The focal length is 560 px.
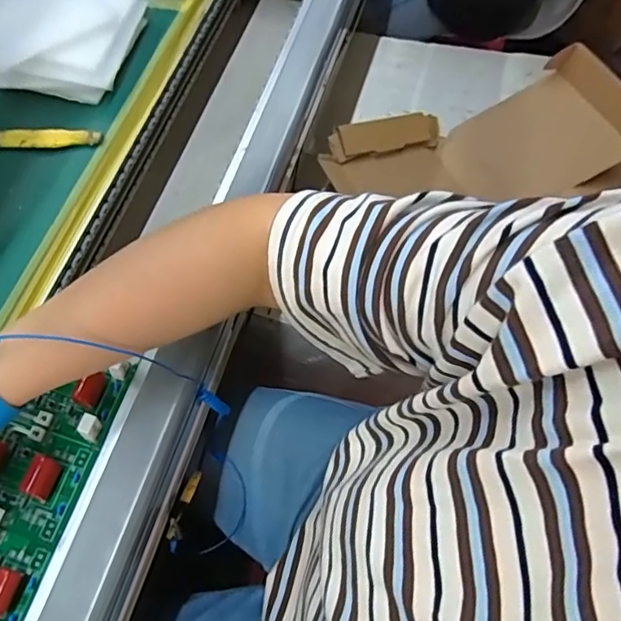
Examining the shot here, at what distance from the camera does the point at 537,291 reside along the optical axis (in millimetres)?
246

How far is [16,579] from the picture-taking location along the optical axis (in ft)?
1.071

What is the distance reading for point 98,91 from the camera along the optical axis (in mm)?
523

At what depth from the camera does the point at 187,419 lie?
1.402ft

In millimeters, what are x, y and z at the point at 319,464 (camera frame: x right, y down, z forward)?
(7, 150, 548)

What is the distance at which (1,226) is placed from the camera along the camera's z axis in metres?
0.464

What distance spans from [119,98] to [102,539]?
16.25 inches

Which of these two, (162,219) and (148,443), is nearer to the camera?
(148,443)

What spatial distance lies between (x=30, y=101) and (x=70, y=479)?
1.230 feet

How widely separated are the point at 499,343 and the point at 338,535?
14.0cm

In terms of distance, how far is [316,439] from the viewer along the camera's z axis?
56.3cm

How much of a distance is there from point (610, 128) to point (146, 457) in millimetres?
656

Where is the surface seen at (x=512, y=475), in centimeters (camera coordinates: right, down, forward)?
(8.1, 6.8, 24.3)

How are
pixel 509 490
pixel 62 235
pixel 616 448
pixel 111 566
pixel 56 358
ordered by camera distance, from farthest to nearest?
pixel 62 235
pixel 111 566
pixel 56 358
pixel 509 490
pixel 616 448

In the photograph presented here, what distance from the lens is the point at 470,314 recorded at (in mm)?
271

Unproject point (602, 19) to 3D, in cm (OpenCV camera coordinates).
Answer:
(69.6, -70.5, 153.6)

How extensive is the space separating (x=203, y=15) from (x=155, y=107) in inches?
5.51

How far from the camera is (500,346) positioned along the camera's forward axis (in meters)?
0.253

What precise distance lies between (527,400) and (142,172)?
42.9cm

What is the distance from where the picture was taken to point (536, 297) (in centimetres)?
24.5

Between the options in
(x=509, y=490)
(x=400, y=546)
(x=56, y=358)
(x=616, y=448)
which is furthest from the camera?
(x=56, y=358)

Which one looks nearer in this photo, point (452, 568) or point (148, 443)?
point (452, 568)
